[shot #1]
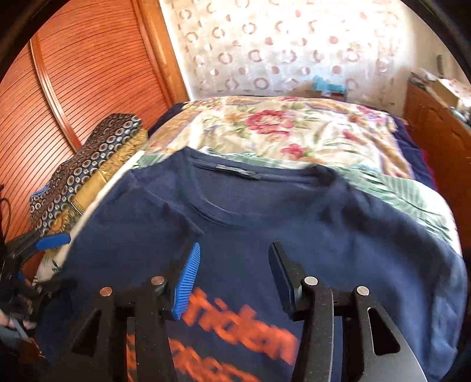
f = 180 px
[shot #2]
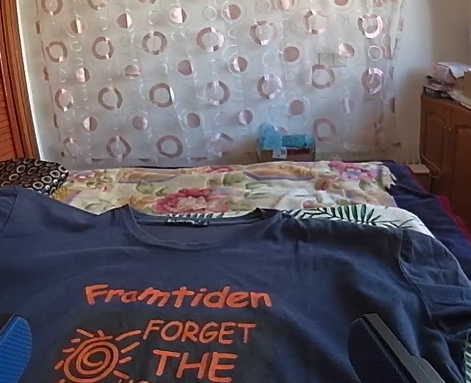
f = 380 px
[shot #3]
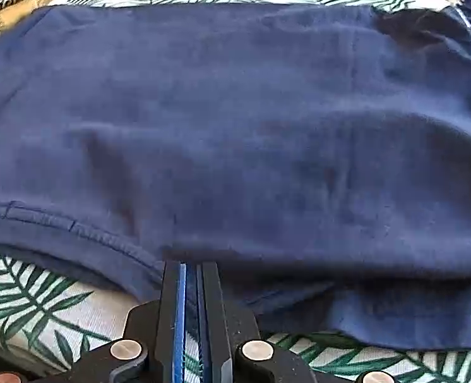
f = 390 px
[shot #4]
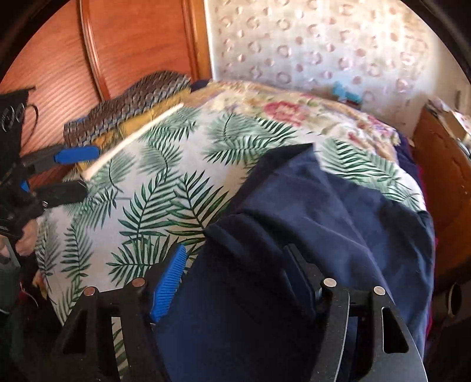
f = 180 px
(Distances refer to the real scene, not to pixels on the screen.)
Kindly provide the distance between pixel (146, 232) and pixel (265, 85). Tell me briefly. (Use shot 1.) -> Straight line: 175.1cm.
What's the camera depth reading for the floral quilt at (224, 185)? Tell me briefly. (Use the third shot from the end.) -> Looks like 134.0cm.
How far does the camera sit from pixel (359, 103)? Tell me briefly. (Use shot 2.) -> That's 202.9cm.
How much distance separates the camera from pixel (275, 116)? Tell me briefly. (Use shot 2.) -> Depth: 208.6cm.
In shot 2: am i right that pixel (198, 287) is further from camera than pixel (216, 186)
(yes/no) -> No
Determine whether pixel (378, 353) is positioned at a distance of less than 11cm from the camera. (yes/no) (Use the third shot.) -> No
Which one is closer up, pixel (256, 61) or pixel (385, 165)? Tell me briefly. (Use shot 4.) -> Should be pixel (385, 165).
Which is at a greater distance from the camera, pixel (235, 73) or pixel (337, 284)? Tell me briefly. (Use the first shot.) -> Pixel (235, 73) sits farther back.
